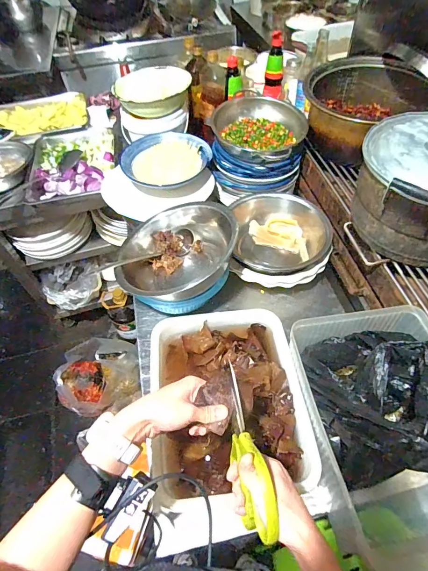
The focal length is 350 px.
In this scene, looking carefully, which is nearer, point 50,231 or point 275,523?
point 275,523

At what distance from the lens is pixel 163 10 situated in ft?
7.088

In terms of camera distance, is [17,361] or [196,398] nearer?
[196,398]

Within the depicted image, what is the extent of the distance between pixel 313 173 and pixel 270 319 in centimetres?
49.5

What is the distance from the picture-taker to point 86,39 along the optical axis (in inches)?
78.14

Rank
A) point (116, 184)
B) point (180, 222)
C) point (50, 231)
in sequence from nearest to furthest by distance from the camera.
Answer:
point (180, 222), point (116, 184), point (50, 231)

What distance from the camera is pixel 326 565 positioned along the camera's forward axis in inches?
13.65

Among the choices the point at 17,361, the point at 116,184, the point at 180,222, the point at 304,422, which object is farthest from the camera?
the point at 17,361

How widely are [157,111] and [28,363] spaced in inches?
53.55

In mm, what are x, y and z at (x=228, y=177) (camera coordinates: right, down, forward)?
(39, -300, 966)

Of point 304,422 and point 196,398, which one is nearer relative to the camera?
point 196,398

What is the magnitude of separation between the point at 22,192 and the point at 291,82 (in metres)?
0.981

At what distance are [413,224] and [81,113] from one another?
131.9 cm

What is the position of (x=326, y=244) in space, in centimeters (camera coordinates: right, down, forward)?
(26.9, -9.8, 83.4)

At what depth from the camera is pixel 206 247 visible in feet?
2.830

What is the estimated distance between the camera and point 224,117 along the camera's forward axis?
3.337 ft

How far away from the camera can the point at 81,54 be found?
1948 mm

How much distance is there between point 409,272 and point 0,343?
1.818 m

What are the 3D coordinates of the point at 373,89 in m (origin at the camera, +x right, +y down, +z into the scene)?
(0.470, -0.578, 1.030)

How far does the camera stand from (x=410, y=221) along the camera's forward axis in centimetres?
64.6

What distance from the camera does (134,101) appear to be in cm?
97.2

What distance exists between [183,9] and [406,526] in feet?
8.625

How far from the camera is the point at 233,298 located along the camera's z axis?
0.874 m
